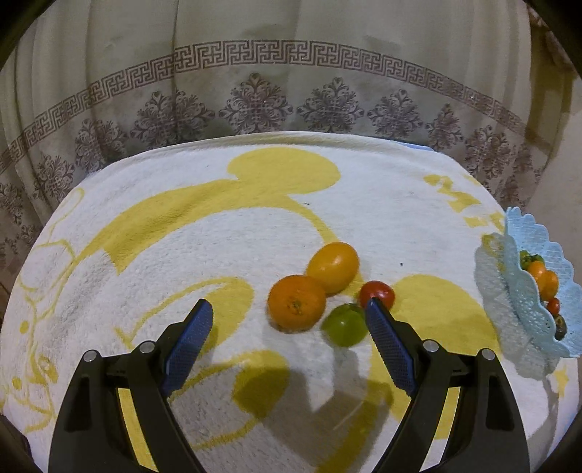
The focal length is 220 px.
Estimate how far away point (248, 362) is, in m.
0.133
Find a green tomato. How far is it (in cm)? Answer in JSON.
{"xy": [343, 324], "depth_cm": 13.3}
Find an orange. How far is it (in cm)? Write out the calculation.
Position in the image: (297, 303)
Endpoints: (266, 303), (325, 303)
Span in the image = 325 - 266 = 59 px
Real span ≈ 3.8 cm
Distance = focal length × real span / span in the image = 220 × 3.8 / 59 = 14.2 cm
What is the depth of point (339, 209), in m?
0.237
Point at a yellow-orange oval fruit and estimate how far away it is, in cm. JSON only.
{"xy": [333, 267], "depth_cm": 15.8}
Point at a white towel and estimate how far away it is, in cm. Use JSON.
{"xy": [254, 236], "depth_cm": 20.8}
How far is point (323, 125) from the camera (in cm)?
41.6
